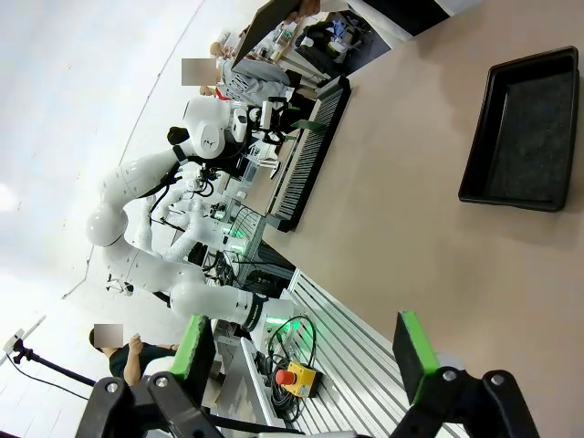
**Question:** Depth comparison between the point at (99, 136) and the point at (328, 95): which is farther?
**Answer:** The point at (99, 136)

**Question:** Depth comparison between the point at (548, 260) and the point at (348, 36): which is farther?
**Answer:** The point at (348, 36)

**Question:** Distance of the point at (57, 316) from the lens, in meters?
**Answer:** About 3.33 meters

**Question:** How far is the point at (548, 260) located from the point at (98, 17), in meters?
**Answer:** About 5.88 meters

**Question:** Roughly how far is the point at (348, 36) from the point at (99, 136) in the actual scene, in meters?
**Answer:** About 3.85 meters

**Question:** Quick one: depth of the point at (98, 17), in meters?
**Answer:** About 3.77 meters

**Question:** Check whether the distance from the camera to the point at (99, 14) exceeds 2 meters. (Y/N)
**Answer:** Y

